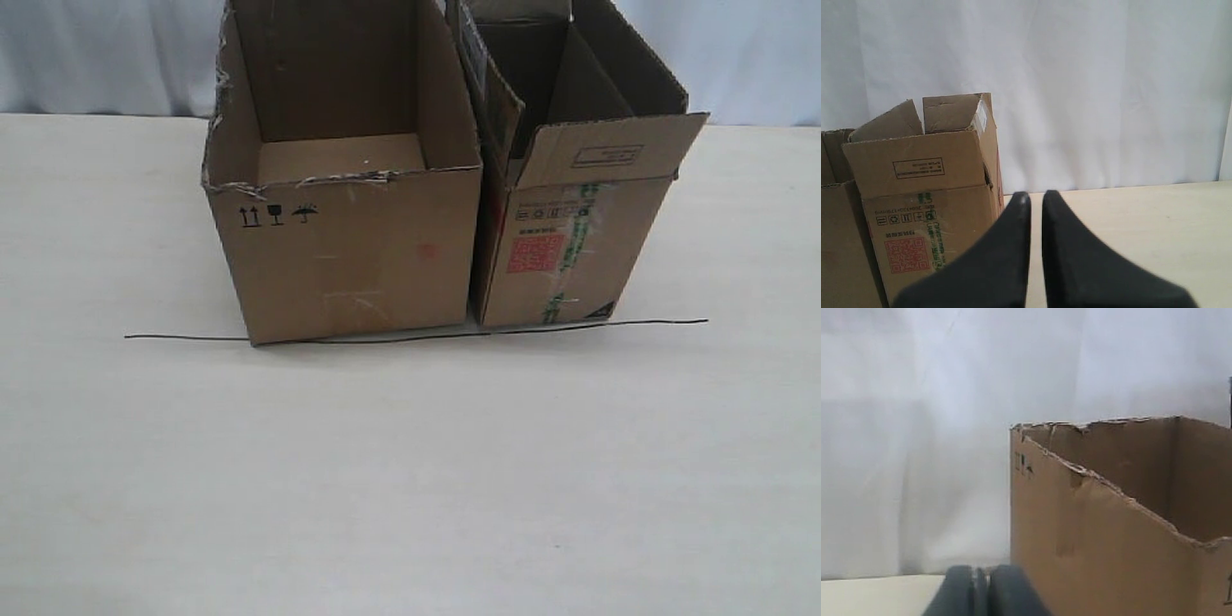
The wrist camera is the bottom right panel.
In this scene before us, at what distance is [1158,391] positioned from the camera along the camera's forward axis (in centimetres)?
72.4

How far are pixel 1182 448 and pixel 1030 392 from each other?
18.8 centimetres

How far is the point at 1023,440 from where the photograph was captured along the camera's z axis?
581 mm

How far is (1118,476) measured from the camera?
68.0 centimetres

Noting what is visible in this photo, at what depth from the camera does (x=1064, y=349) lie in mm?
685

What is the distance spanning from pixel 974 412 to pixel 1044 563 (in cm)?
21.9

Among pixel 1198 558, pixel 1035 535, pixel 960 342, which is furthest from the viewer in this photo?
pixel 960 342

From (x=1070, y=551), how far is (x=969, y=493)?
0.807ft

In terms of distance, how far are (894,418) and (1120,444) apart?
0.860 ft

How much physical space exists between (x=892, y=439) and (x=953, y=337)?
135mm

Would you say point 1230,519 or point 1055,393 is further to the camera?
point 1055,393

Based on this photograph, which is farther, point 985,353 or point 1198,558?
point 985,353

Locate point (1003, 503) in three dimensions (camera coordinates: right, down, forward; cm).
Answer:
(-2.8, 5.2, 71.5)

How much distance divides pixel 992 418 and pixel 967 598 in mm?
594

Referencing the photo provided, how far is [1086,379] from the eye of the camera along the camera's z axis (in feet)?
2.29

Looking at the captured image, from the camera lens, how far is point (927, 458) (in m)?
0.68

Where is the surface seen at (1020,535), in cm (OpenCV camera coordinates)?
(-0.7, 8.0, 61.4)

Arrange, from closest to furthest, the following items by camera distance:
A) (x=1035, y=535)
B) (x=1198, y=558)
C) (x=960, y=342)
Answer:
(x=1198, y=558), (x=1035, y=535), (x=960, y=342)

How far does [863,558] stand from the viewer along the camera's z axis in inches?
27.29

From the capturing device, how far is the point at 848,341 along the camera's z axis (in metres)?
0.62

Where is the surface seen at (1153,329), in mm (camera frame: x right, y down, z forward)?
(150, -157, 703)

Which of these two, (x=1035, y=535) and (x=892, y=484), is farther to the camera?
(x=892, y=484)

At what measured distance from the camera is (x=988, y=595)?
0.337ft
